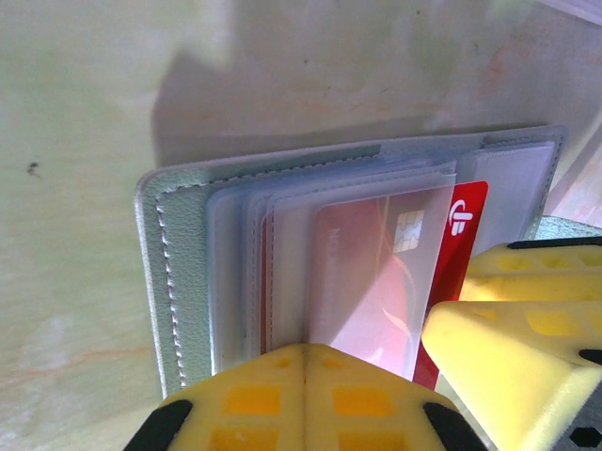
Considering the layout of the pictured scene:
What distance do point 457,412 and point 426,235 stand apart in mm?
52

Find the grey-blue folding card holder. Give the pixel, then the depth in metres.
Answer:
(179, 282), 0.072 metres

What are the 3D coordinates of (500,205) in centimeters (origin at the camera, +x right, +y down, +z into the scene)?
(7.4, -0.7, 13.7)

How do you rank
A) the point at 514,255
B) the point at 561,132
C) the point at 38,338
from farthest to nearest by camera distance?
the point at 561,132 > the point at 514,255 > the point at 38,338

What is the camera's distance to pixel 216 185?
0.07 metres

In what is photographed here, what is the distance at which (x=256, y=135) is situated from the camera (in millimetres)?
74

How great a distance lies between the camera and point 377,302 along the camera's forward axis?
103 millimetres

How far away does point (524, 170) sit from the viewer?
0.450 feet

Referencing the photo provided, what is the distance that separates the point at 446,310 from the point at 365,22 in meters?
0.08

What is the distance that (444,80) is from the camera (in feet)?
0.33

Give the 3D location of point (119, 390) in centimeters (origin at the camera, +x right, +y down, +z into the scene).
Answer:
(-4.0, 3.6, 8.0)

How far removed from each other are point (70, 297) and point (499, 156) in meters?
0.13

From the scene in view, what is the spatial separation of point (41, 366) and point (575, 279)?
0.443 feet

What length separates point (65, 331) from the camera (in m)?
0.07

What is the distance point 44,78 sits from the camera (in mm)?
52

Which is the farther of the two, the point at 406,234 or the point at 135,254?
the point at 406,234

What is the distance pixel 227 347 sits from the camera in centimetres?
8.2

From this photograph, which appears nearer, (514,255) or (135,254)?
(135,254)
